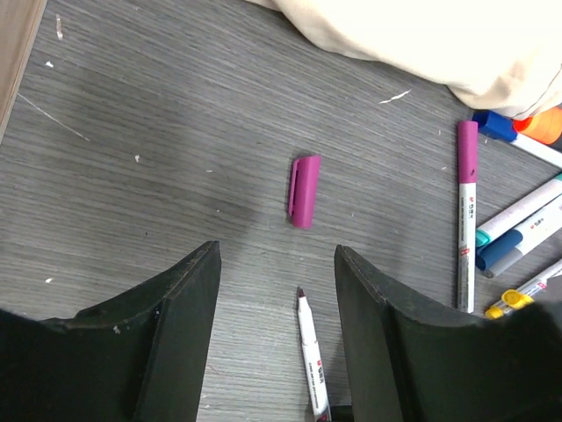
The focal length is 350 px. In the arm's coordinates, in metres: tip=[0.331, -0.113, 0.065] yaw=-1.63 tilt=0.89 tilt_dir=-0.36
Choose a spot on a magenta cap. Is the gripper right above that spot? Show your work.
Magenta cap: pixel (307, 166)
Going straight down, the gripper lands at: (246, 238)
Gap right in the picture ≈ 0.033 m
Gap up in the picture ≈ 0.041 m
Picture right, in the arm's axes = (cos(yaw), sin(yaw)) = (cos(-1.63), sin(-1.63)) = (-0.059, -0.998)
Picture up, in the arm's axes = (-sin(yaw), cos(yaw)) = (0.998, -0.059)
Move = gap right × picture right + gap up × picture up = 0.033 × (-0.059, -0.998) + 0.041 × (0.998, -0.059) = (0.039, -0.035) m
New position = tip + move = (0.331, -0.113) + (0.039, -0.035) = (0.370, -0.148) m
Distance to move = √(0.039² + (-0.035)²) = 0.052 m
Lined up (within 0.02 m)? 0.052 ≥ 0.02, so no
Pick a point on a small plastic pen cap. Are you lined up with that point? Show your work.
Small plastic pen cap: pixel (496, 127)
Going straight down, the gripper lands at: (246, 238)
Gap right in the picture ≈ 0.170 m
Gap up in the picture ≈ 0.072 m
Picture right, in the arm's axes = (cos(yaw), sin(yaw)) = (cos(-1.63), sin(-1.63)) = (-0.059, -0.998)
Picture up, in the arm's axes = (-sin(yaw), cos(yaw)) = (0.998, -0.059)
Move = gap right × picture right + gap up × picture up = 0.170 × (-0.059, -0.998) + 0.072 × (0.998, -0.059) = (0.062, -0.174) m
New position = tip + move = (0.331, -0.113) + (0.062, -0.174) = (0.393, -0.287) m
Distance to move = √(0.062² + (-0.174)²) = 0.185 m
Lined up (within 0.02 m)? 0.185 ≥ 0.02, so no
